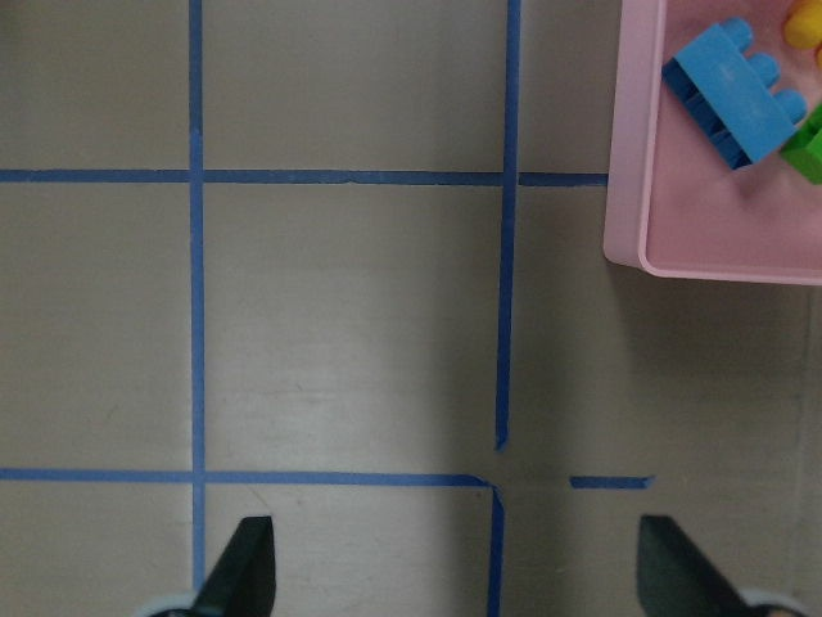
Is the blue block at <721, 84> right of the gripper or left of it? right
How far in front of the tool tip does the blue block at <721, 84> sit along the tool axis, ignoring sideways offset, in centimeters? 27.6
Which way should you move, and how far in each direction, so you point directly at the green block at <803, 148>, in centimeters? 26.5 right / 14.3 up
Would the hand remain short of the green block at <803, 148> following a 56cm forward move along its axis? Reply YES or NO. NO.
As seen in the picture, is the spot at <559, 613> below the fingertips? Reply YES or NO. YES.
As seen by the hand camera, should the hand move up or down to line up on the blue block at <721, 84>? up
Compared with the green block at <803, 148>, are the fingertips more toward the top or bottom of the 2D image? Bottom.
